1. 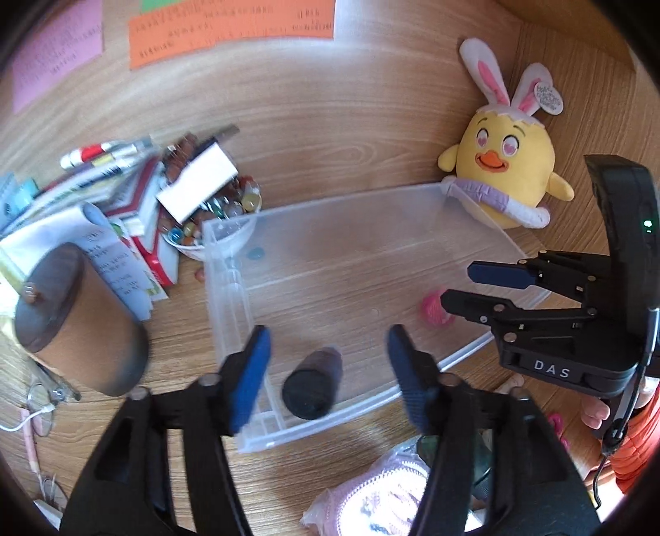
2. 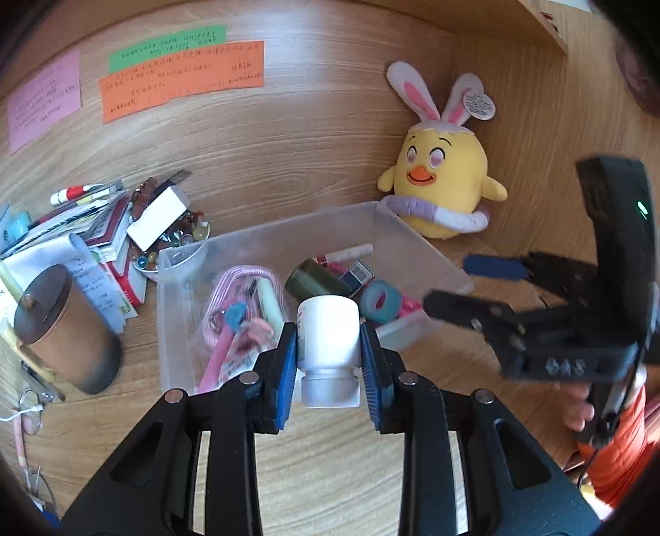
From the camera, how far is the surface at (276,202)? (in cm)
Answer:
36.1
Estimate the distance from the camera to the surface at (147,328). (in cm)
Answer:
22.8
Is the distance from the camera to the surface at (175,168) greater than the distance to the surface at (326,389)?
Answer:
Yes.
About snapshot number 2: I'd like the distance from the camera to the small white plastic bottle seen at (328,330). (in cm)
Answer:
10.7
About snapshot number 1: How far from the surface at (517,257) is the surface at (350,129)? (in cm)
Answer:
23.6
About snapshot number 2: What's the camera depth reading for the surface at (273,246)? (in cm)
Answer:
27.1
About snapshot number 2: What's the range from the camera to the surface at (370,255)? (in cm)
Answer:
33.4
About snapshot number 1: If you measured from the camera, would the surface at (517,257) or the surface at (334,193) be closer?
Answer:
surface at (517,257)
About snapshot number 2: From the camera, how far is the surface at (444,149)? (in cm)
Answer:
28.5
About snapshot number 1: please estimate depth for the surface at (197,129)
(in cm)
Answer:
21.0
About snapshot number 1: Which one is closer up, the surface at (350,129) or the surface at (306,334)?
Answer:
surface at (306,334)
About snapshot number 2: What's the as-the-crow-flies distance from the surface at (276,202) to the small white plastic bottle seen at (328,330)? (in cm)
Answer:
29.3
